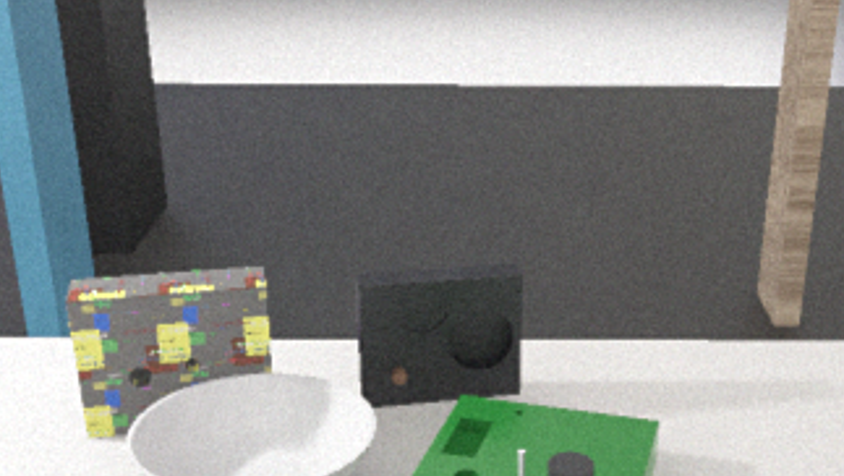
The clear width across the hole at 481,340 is 48 millimetres.
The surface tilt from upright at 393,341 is 0°.
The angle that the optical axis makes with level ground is 20°.
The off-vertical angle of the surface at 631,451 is 90°.
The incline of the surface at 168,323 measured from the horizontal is 90°.
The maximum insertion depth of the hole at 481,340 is 15 millimetres.
